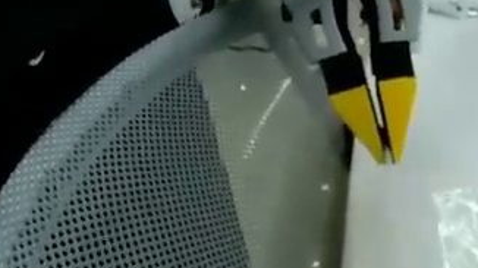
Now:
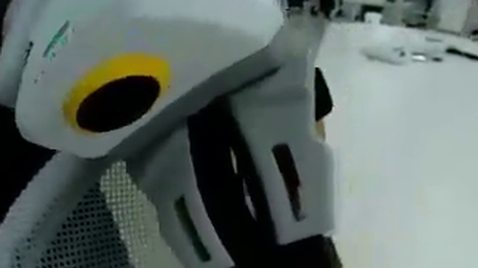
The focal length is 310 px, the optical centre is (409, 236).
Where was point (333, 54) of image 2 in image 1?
hidden
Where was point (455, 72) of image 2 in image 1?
out of view
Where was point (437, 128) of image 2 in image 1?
out of view
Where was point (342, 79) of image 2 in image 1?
hidden
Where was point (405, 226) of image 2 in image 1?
[472, 133]
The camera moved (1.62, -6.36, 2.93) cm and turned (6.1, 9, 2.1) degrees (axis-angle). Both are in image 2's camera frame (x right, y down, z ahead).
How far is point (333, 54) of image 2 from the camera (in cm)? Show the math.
In image 1: hidden, so can't triangulate
Estimated depth ≈ 61.6 cm
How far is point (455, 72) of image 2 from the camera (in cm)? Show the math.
In image 1: out of view, so can't triangulate
Estimated depth ≈ 67.9 cm
